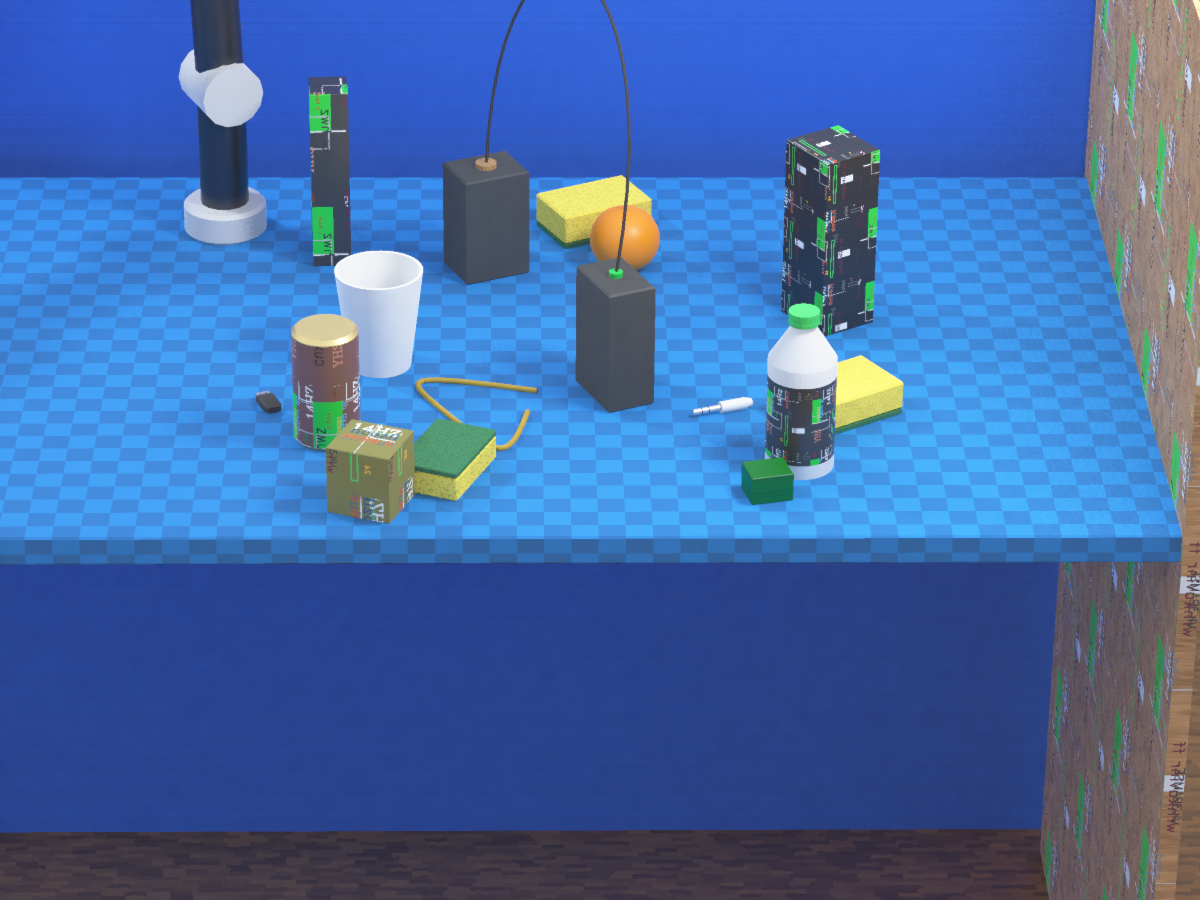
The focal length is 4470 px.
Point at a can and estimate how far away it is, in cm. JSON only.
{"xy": [324, 378], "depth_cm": 435.0}
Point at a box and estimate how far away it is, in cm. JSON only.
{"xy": [370, 471], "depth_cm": 424.6}
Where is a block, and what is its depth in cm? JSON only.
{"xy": [767, 481], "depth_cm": 429.6}
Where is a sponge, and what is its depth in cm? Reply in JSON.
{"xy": [583, 208], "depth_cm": 479.7}
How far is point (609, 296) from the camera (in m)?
4.41
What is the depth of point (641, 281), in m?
4.43
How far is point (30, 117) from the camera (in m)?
4.97
